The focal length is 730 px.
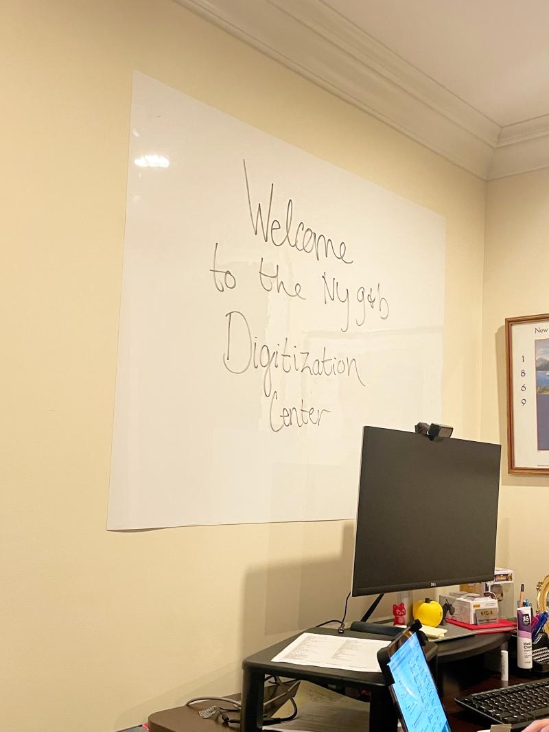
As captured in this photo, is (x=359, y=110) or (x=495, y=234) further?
(x=495, y=234)

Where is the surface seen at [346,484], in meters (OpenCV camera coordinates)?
(0.19, 0.32, 1.98)

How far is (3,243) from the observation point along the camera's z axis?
1.30m

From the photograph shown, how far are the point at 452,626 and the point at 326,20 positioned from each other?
1590mm

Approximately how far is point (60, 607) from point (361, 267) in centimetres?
121

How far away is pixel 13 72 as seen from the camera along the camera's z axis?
133 centimetres

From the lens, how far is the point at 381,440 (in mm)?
1682

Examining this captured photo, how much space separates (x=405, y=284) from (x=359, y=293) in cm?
24

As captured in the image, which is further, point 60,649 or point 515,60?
point 515,60

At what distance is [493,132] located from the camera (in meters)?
2.49

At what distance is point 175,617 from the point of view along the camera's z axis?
5.07 feet

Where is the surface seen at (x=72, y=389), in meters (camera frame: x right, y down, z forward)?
(-0.38, 0.04, 1.38)

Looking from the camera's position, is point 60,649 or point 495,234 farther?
point 495,234

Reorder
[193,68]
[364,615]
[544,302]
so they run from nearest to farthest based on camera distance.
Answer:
1. [193,68]
2. [364,615]
3. [544,302]

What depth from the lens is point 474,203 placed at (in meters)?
2.58

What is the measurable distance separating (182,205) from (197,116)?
0.22 metres

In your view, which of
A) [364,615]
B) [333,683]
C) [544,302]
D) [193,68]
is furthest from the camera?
[544,302]

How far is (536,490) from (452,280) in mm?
742

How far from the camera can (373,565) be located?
166cm

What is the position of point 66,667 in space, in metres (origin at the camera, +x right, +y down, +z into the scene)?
(-0.38, 0.56, 1.35)

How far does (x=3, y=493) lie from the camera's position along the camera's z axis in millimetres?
1271

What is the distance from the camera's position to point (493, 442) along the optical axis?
2.53 metres

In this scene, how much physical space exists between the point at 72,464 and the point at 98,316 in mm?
292
